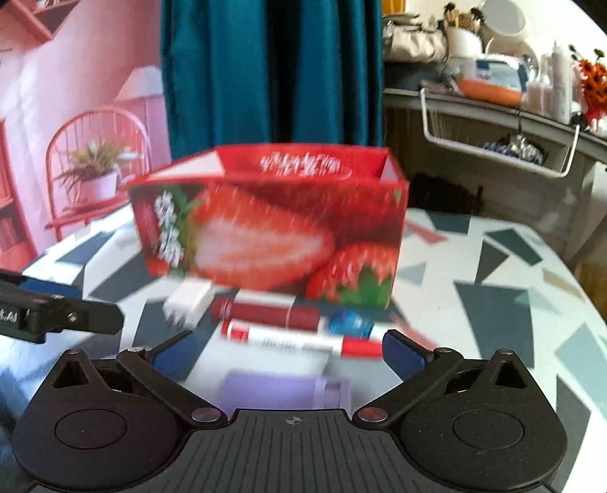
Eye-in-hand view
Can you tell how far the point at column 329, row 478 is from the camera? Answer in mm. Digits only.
39
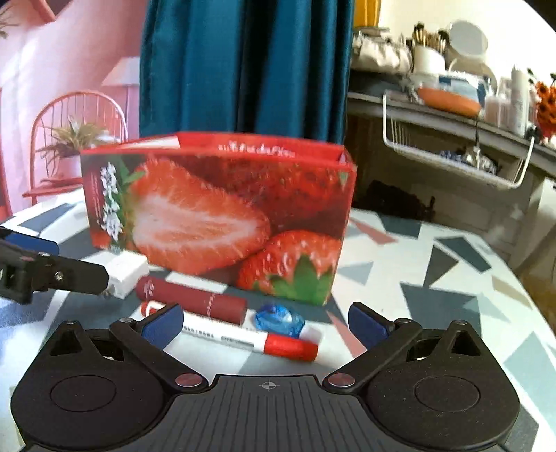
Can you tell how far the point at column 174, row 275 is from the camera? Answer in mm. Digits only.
260
